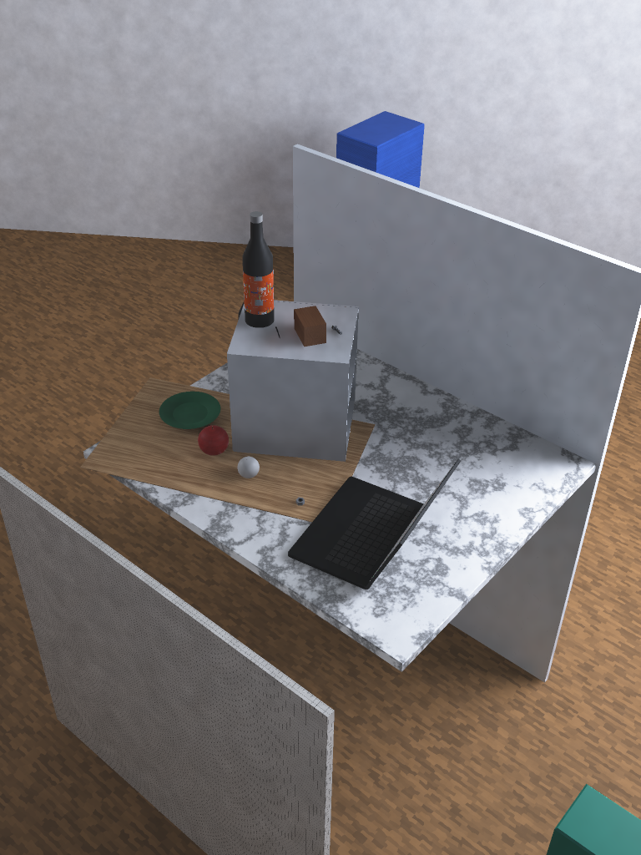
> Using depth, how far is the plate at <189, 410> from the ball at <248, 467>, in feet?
Roughly 1.1 feet.
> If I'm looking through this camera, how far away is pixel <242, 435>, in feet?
It's 8.5 feet away.
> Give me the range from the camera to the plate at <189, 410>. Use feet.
Estimated at 9.0 feet.
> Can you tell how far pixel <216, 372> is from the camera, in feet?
Close to 9.5 feet.
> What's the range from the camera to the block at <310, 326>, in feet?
Its depth is about 7.9 feet.
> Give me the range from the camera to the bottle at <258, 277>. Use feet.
Somewhere near 7.9 feet.
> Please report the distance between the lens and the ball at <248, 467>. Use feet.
Its depth is about 8.2 feet.
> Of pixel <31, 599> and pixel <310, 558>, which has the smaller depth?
Pixel <310, 558> is closer to the camera.
